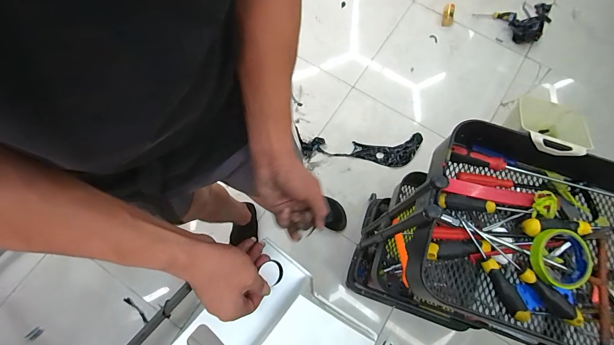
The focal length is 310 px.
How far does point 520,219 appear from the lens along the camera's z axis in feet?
1.804

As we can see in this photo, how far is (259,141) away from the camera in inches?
15.75

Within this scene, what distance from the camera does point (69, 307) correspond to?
119.4 centimetres

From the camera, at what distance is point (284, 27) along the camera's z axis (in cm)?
34.1

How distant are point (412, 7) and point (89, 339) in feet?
6.745

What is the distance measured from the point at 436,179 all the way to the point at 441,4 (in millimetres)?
1557

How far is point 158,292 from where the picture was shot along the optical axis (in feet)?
3.849

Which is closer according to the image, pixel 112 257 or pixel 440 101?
pixel 112 257

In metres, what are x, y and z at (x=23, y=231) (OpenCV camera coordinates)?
(-0.221, 0.046, 0.245)

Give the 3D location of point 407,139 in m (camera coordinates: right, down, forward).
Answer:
(0.435, -0.142, 1.354)

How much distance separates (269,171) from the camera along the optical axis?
0.412m

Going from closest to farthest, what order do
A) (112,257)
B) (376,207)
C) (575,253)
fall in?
(112,257) < (575,253) < (376,207)

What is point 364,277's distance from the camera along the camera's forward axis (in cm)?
105.1

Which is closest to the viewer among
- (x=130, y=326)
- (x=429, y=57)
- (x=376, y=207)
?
(x=376, y=207)

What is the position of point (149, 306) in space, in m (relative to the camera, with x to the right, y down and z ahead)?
(-0.578, 0.492, 1.149)

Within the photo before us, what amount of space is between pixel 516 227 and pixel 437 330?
76.6cm

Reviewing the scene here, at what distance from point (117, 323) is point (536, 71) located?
6.895 feet

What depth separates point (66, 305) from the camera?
119.2cm

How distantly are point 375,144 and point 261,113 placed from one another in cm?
101.2

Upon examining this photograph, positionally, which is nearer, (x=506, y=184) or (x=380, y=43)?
(x=506, y=184)

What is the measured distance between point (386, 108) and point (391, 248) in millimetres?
735

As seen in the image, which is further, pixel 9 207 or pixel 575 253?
pixel 575 253

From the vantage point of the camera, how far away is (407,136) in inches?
53.73
